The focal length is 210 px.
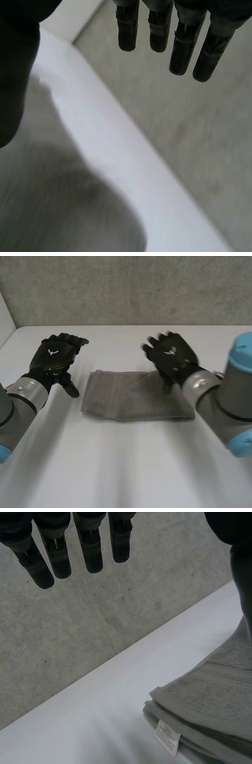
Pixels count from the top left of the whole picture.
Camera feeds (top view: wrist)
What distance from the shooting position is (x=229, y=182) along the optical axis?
557mm

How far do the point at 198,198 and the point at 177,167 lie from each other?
0.10 meters

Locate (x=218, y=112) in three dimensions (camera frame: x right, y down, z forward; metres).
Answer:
(0.257, -0.038, 0.586)

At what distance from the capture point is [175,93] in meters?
0.65

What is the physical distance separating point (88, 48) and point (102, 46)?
7.4 centimetres

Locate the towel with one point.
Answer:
[31,199]

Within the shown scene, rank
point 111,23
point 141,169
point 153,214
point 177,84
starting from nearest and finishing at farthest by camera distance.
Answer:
point 153,214 < point 141,169 < point 177,84 < point 111,23

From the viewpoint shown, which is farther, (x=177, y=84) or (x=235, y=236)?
(x=177, y=84)

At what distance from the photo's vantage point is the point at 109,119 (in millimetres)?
588

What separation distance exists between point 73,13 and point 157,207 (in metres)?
0.75

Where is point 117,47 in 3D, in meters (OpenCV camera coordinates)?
(-0.033, -0.299, 0.779)

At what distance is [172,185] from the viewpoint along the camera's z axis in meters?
0.57

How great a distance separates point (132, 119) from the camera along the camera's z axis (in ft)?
2.35

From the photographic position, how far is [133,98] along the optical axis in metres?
0.72

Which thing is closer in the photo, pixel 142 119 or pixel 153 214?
pixel 153 214

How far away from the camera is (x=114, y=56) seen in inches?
30.73

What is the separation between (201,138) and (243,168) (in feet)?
0.42

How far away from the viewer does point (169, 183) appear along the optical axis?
0.57 meters
